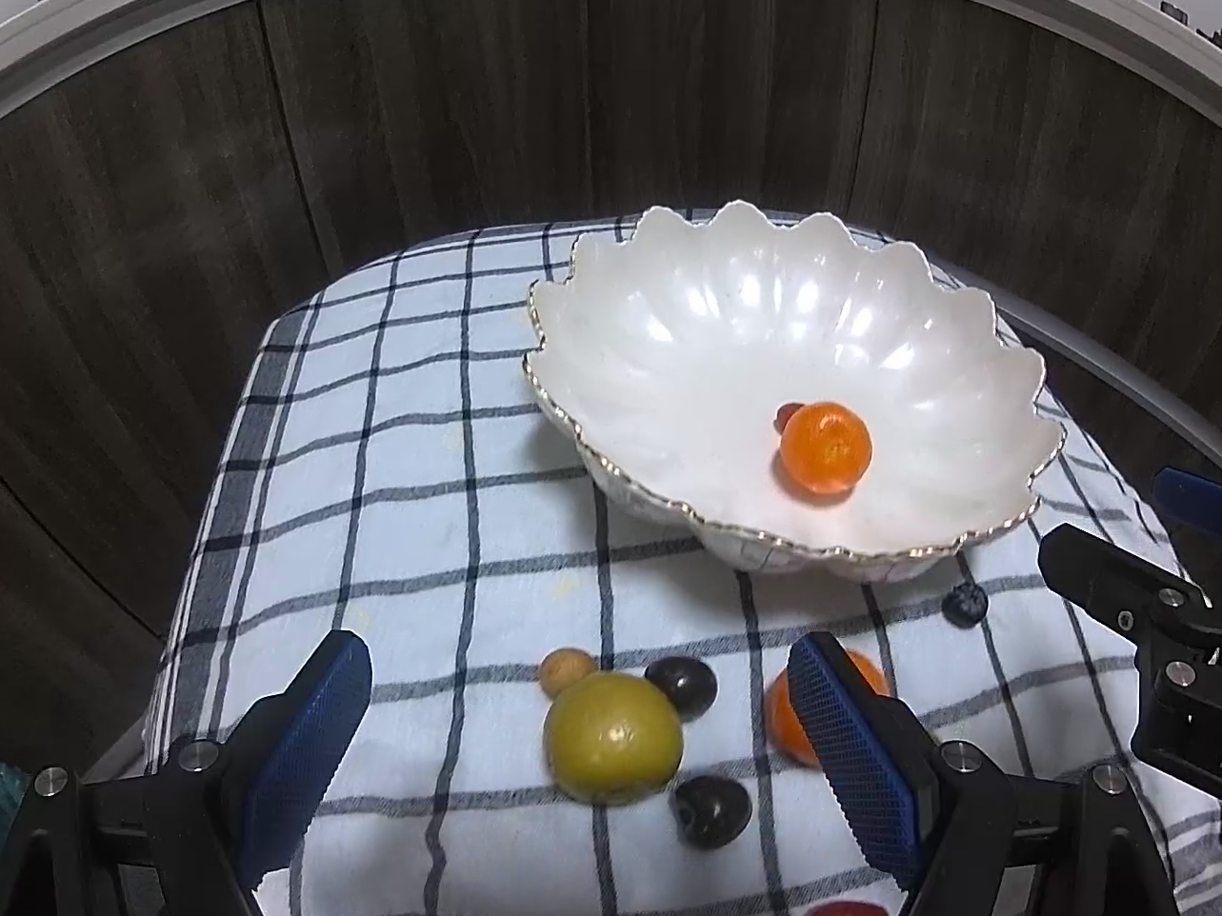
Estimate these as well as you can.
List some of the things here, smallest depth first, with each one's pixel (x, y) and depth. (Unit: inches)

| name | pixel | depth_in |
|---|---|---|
| blueberry | [711, 811] | 6.7 |
| orange citrus fruit | [785, 730] | 7.4 |
| blueberry | [690, 684] | 8.0 |
| small brown round fruit | [564, 667] | 8.3 |
| blueberry | [966, 605] | 8.7 |
| orange citrus fruit | [825, 448] | 9.9 |
| white scalloped bowl | [668, 354] | 13.8 |

